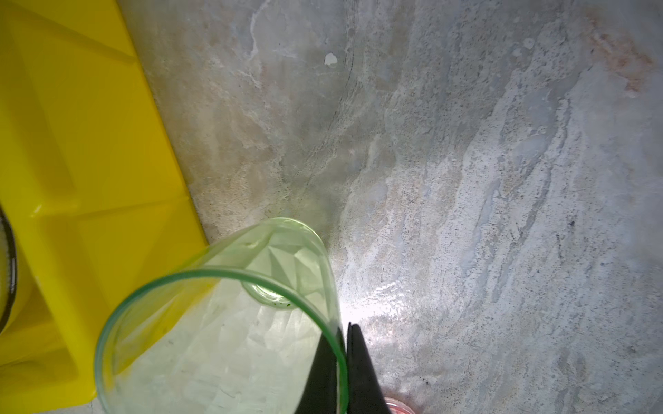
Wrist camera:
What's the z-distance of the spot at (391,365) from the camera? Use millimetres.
187
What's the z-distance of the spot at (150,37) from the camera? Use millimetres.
173
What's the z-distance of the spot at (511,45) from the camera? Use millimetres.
143
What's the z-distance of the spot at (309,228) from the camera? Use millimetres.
178
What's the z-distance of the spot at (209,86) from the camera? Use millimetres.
172
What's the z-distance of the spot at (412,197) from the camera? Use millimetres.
165
